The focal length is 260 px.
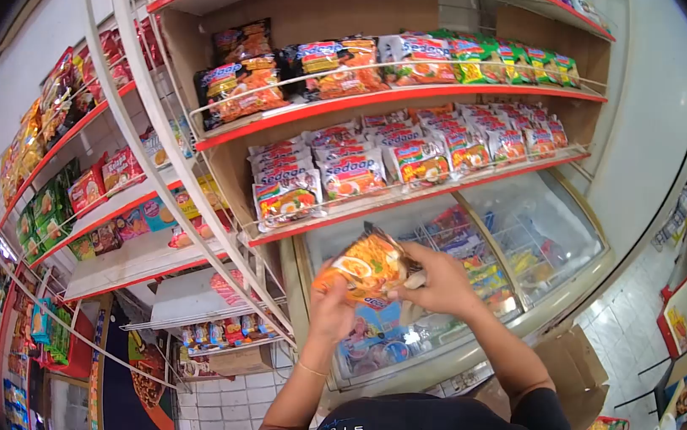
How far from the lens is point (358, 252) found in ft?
1.012

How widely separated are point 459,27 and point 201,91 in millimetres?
774

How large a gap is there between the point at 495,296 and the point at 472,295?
24.37 inches

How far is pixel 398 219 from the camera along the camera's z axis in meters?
0.981

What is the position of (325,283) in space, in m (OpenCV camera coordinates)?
(-0.024, 0.088, 0.326)

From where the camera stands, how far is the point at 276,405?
1.011 ft

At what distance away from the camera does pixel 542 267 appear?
0.778 metres

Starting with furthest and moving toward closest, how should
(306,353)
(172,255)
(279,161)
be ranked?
(172,255)
(279,161)
(306,353)

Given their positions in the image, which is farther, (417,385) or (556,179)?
(556,179)

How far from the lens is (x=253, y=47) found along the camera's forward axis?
1.549 feet

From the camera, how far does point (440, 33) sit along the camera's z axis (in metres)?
0.538

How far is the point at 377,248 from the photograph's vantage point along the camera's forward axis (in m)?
0.299

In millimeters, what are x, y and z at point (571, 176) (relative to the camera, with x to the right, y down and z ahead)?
(961, -182, 771)

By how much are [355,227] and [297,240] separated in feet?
0.827

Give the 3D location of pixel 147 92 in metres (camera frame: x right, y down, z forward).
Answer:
(-0.246, -0.158, 0.228)

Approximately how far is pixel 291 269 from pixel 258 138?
36.5 centimetres

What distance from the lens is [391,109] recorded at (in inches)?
27.36

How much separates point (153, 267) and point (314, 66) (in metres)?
0.779

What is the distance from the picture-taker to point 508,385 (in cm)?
26.1

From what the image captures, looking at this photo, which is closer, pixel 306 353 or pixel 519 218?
pixel 306 353

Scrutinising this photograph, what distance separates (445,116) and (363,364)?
0.826m

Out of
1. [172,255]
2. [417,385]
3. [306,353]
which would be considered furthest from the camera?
[172,255]
